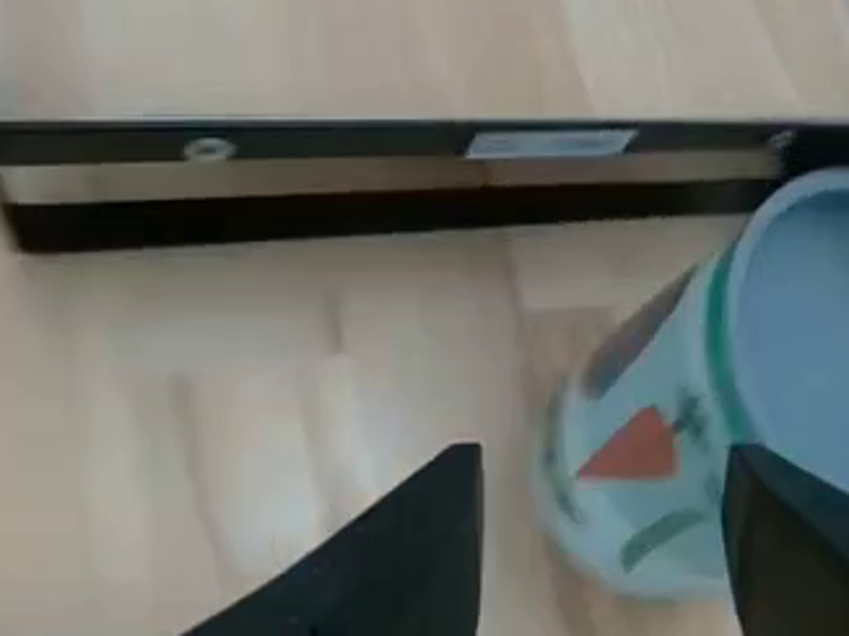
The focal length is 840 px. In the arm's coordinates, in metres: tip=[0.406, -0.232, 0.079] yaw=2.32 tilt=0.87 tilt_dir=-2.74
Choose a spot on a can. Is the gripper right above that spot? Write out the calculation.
Can: pixel (826, 388)
Spot straight below the gripper: (441, 578)
Error right in the picture ~ 0.038 m
Error up in the picture ~ 0.019 m
Picture right, in the arm's axes = (cos(yaw), sin(yaw)) = (cos(2.32), sin(2.32)) = (-0.681, 0.732)
Picture up, in the arm's axes = (-sin(yaw), cos(yaw)) = (-0.732, -0.681)
Move = error right * picture right + error up * picture up = 0.038 * (-0.681, 0.732) + 0.019 * (-0.732, -0.681) = (-0.040, 0.015) m
New position = tip + move = (0.406, -0.232) + (-0.040, 0.015) = (0.366, -0.217) m
Distance to move = sqrt((-0.040)**2 + 0.015**2) = 0.043 m
Lined up (within 0.02 m)? 0.043 >= 0.02, so no
